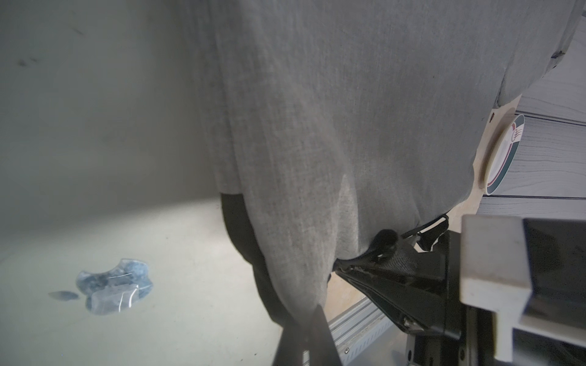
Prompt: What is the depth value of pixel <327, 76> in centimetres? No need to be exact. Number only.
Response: 11

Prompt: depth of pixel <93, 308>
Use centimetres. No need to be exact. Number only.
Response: 11

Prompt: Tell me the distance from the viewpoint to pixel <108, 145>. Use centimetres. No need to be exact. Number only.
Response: 9

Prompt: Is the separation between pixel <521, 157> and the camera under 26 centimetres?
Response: No.

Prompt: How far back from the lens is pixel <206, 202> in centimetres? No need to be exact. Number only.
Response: 13

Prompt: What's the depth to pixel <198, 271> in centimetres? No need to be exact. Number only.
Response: 14

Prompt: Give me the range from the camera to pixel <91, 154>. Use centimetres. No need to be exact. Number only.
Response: 9

